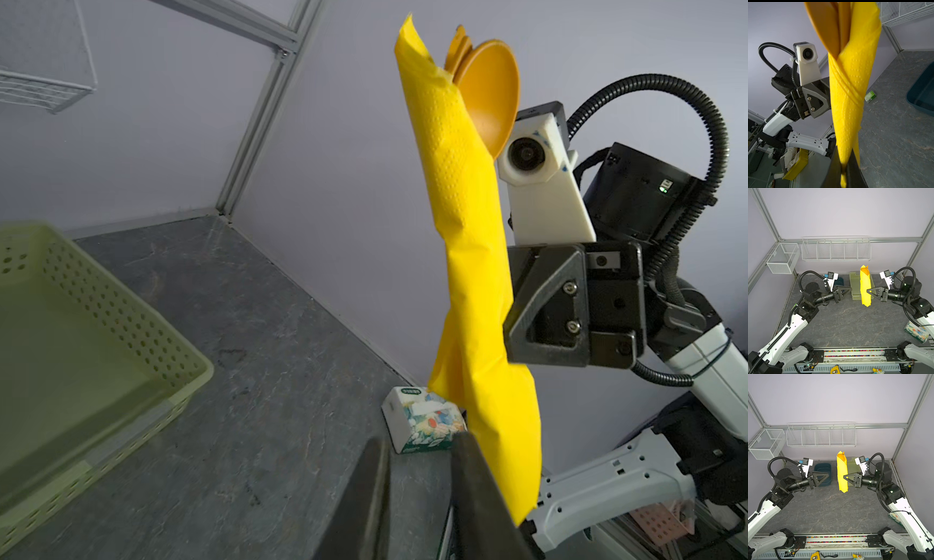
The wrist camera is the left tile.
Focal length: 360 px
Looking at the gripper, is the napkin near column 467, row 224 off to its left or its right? right
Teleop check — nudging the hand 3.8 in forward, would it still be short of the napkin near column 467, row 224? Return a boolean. false
